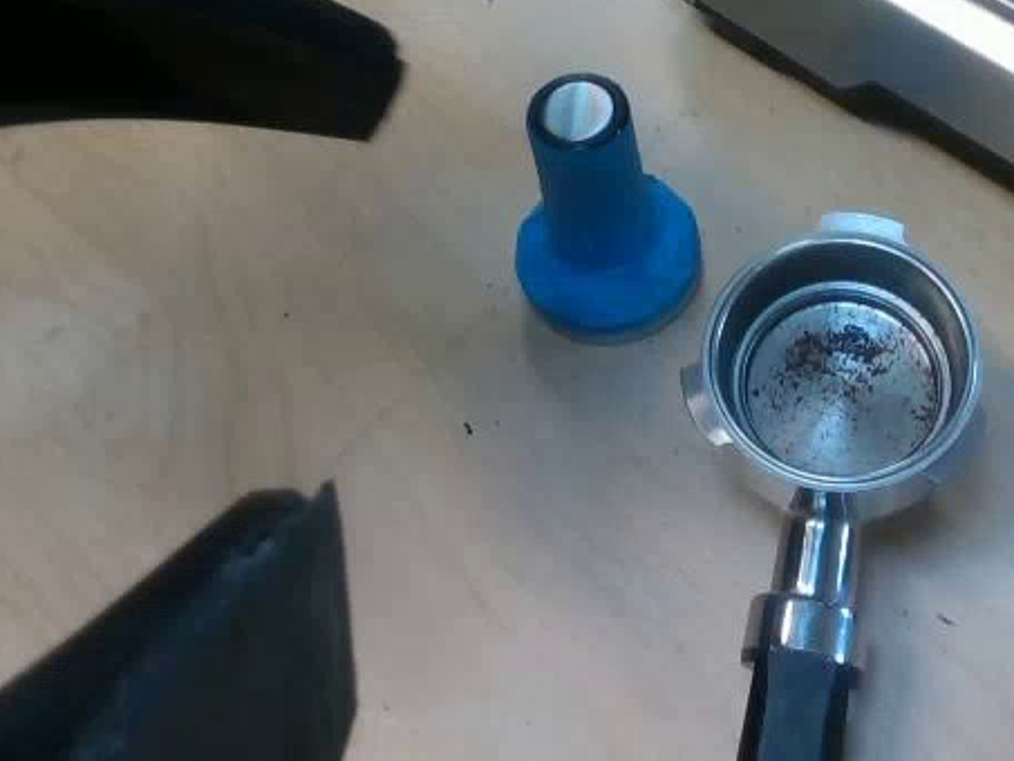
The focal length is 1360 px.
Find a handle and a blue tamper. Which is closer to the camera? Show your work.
Handle: at (795, 721), depth ≈ 28.1 cm
Blue tamper: at (605, 256), depth ≈ 35.7 cm
Comparison: 28.1 < 35.7
Closer to the camera: handle
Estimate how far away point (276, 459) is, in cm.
35.9
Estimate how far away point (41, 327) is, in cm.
38.7
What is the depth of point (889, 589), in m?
0.328
